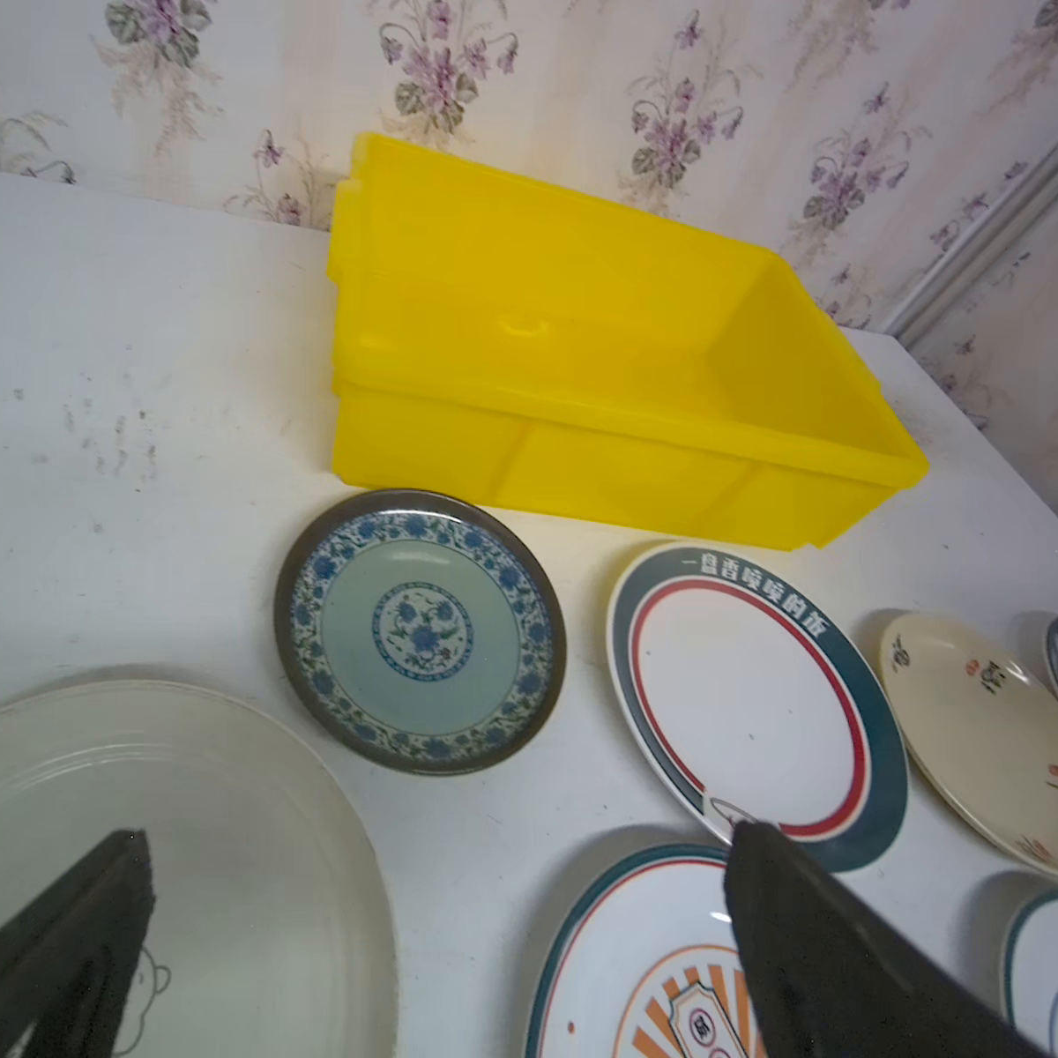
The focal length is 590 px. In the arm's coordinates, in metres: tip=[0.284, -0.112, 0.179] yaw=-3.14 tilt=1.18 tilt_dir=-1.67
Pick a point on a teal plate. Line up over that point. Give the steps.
Teal plate: pixel (415, 614)
Spot straight below the gripper: (325, 976)
Gap right in the picture ~ 0.029 m
Gap up in the picture ~ 0.145 m
Picture right, in the arm's axes = (cos(yaw), sin(yaw)) = (cos(-3.14), sin(-3.14)) = (-1.000, -0.002)
Picture up, in the arm's axes = (-sin(yaw), cos(yaw)) = (0.002, -1.000)
Move = gap right * picture right + gap up * picture up = 0.029 * (-1.000, -0.002) + 0.145 * (0.002, -1.000) = (-0.029, -0.145) m
Goal = tip + move = (0.284, -0.112) + (-0.029, -0.145) = (0.255, -0.257) m
Distance to move = sqrt((-0.029)**2 + (-0.145)**2) = 0.148 m
Lined up before the move (within 0.02 m)? 0.148 >= 0.02, so no
